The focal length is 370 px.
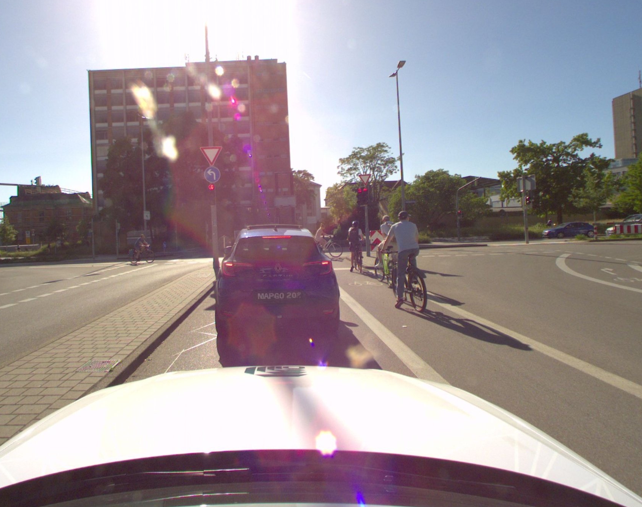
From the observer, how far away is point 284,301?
498 centimetres

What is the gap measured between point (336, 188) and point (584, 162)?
136 ft

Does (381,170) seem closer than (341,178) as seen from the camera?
Yes

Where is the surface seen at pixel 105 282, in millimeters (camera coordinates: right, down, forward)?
(-7175, 956, 11401)

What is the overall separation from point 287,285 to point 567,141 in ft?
189

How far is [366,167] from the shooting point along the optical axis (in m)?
67.1

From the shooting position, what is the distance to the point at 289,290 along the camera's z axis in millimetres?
5024

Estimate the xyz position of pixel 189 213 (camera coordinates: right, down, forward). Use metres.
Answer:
(-18.54, -5.58, 49.17)

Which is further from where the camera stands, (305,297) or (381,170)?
(381,170)

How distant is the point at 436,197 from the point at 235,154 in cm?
2895

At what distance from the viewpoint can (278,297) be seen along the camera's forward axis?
4.99 metres

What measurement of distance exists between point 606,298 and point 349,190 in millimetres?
66031

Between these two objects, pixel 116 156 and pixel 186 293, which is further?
pixel 116 156

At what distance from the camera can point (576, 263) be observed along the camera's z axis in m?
14.1

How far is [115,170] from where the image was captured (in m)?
47.4

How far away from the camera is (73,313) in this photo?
21.8 ft

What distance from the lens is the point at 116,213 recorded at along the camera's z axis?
43.7 metres

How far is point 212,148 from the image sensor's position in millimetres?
13288

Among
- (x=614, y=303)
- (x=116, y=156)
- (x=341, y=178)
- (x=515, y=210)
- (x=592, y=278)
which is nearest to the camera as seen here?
(x=614, y=303)

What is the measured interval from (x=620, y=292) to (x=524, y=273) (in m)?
3.05

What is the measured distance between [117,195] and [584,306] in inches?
2140

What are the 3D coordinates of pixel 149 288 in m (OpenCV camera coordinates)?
(-4.74, 0.95, 9.63)

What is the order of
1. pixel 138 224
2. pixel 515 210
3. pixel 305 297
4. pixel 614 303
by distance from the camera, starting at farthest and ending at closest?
pixel 515 210 > pixel 138 224 > pixel 614 303 > pixel 305 297
